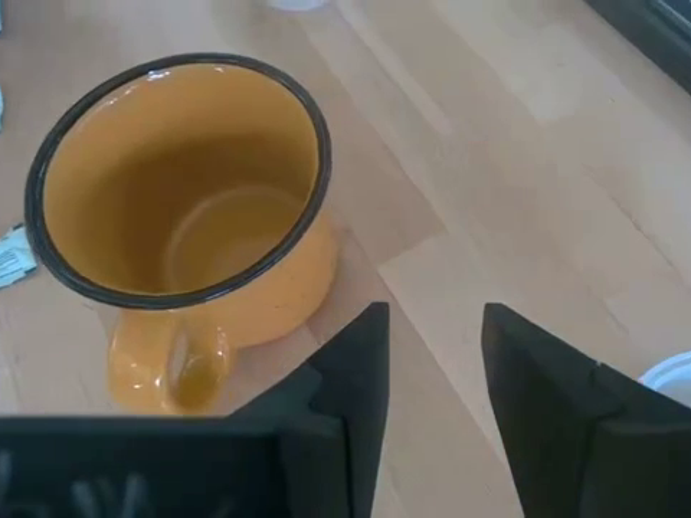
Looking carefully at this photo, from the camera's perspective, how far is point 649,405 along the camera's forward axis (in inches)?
2.26

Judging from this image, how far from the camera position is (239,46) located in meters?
0.338

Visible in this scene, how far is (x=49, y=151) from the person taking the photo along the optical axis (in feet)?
0.606

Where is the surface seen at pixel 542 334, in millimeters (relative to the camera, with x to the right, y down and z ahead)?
(37, 14, 83)

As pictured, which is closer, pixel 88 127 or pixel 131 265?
pixel 88 127

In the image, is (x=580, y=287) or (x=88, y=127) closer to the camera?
(x=88, y=127)

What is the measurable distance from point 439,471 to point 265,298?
11.3 centimetres

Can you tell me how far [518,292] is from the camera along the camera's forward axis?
0.793 ft

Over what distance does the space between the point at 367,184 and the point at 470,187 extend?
0.201 ft

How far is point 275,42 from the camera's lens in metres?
0.337

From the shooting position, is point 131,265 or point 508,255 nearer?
point 131,265

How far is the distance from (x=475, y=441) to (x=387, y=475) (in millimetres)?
44

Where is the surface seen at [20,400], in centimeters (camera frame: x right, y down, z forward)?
(-15.9, 7.0, 24.4)

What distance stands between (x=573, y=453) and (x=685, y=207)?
0.260 m

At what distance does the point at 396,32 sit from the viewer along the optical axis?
1.087 ft

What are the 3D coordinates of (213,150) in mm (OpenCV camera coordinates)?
(-65, -55, 240)

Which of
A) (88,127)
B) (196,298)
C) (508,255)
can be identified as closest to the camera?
(196,298)

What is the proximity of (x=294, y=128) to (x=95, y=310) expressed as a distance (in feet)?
0.494

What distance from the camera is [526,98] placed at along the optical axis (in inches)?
11.65

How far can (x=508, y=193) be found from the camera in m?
0.268

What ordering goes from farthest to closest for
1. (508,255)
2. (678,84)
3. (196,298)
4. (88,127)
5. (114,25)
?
(114,25) → (678,84) → (508,255) → (88,127) → (196,298)

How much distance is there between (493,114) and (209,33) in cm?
21.2

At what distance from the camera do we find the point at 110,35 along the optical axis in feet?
1.161
